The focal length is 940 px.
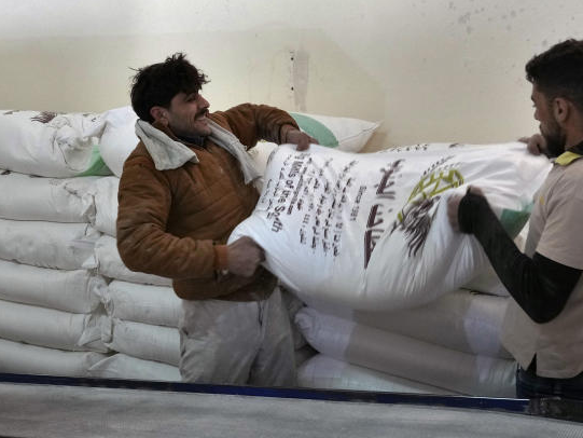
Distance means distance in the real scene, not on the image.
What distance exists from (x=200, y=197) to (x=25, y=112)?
1.27 m

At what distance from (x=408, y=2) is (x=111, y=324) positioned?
1.49 m

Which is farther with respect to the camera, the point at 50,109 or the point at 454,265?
the point at 50,109

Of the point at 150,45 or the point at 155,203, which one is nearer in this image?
the point at 155,203

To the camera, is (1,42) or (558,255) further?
(1,42)

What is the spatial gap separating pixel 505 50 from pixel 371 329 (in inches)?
44.8

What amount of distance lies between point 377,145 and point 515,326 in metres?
1.32

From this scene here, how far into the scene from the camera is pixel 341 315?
2.54 meters

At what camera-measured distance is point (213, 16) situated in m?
3.59

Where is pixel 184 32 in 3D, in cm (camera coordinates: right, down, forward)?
(-41, -72, 366)

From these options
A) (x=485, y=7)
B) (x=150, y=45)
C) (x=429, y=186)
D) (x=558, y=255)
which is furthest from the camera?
(x=150, y=45)

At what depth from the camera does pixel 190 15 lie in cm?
364

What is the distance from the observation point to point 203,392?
2297 mm

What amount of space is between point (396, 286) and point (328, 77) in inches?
53.4

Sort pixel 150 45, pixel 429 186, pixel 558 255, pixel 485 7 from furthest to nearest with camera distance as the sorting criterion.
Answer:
pixel 150 45 > pixel 485 7 > pixel 429 186 > pixel 558 255

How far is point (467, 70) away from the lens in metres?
3.19

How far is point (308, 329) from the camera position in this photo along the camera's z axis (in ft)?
8.47

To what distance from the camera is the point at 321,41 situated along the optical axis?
3401mm

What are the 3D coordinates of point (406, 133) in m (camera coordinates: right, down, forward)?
(0.39, -0.29, 3.28)

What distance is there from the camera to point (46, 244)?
3.31 m

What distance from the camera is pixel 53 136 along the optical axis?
10.8ft

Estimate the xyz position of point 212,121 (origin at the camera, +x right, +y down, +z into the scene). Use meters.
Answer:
(-0.22, -0.27, 2.60)

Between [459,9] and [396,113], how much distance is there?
40 centimetres
